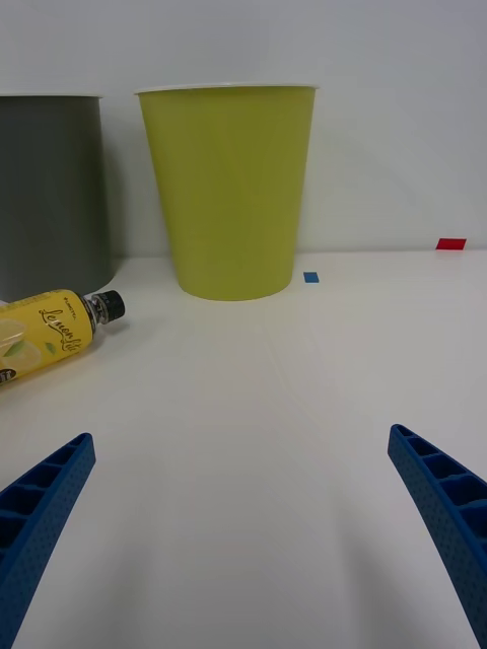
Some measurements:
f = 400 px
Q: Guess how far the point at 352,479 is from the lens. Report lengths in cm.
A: It's roughly 25.5 centimeters from the lens.
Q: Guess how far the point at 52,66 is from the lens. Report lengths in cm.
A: It's roughly 52.0 centimeters from the lens.
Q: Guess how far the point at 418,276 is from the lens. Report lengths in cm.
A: It's roughly 54.5 centimeters from the lens.
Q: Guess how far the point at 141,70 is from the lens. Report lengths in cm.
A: It's roughly 51.9 centimeters from the lens.
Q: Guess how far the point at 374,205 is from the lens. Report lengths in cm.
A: It's roughly 60.9 centimeters from the lens.
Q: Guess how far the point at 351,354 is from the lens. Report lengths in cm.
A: It's roughly 38.2 centimeters from the lens.
